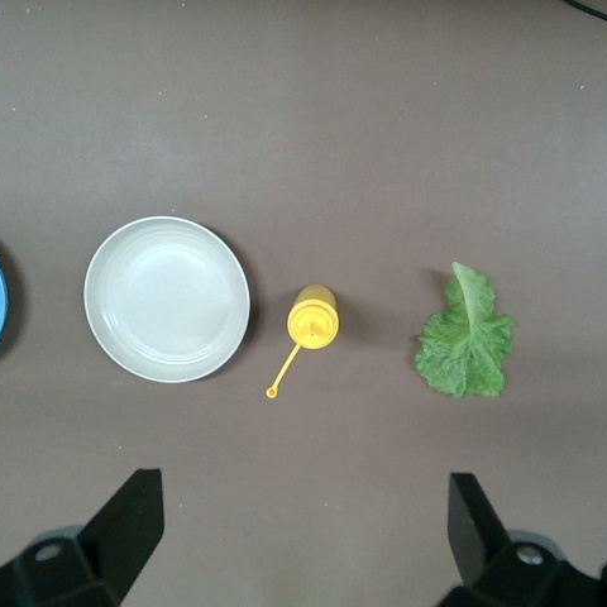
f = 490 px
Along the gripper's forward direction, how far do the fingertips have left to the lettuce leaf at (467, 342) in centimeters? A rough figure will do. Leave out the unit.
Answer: 41
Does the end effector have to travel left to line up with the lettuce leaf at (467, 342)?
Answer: No
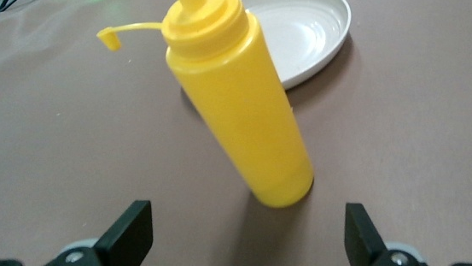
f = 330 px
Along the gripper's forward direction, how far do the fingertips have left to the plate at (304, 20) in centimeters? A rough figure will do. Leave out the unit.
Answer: 24
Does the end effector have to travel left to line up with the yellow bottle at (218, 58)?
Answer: Yes
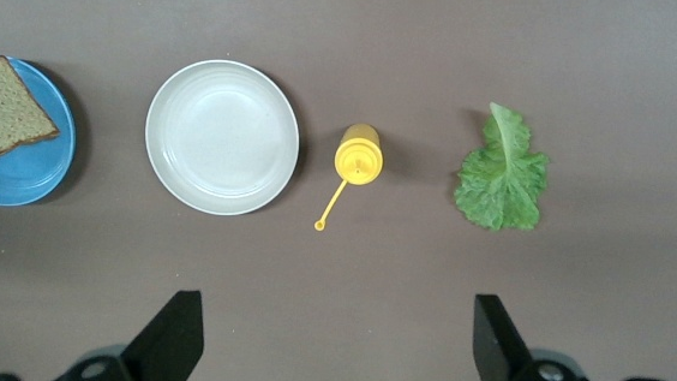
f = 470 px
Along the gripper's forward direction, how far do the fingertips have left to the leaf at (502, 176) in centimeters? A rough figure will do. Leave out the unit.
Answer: 41
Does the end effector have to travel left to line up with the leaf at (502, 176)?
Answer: No
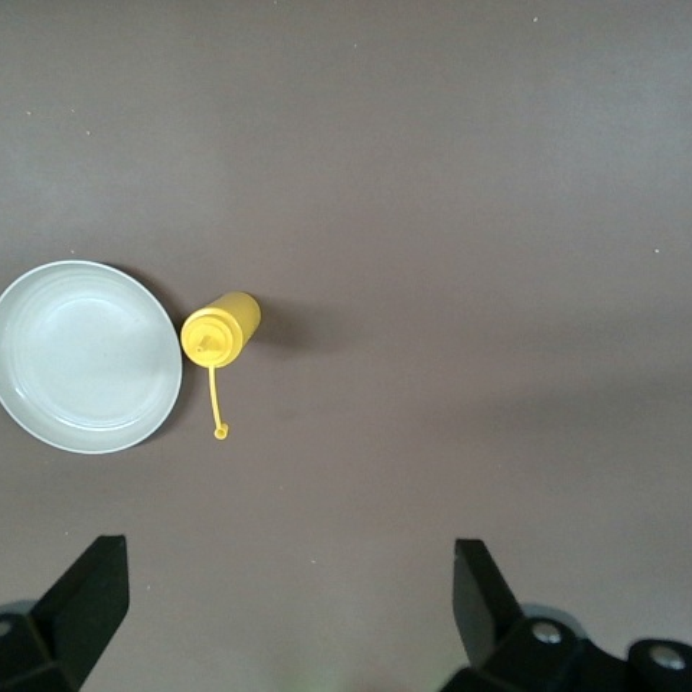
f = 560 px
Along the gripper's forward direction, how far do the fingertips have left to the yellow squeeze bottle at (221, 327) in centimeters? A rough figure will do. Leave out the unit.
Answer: 25
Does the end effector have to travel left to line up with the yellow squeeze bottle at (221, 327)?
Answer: Yes
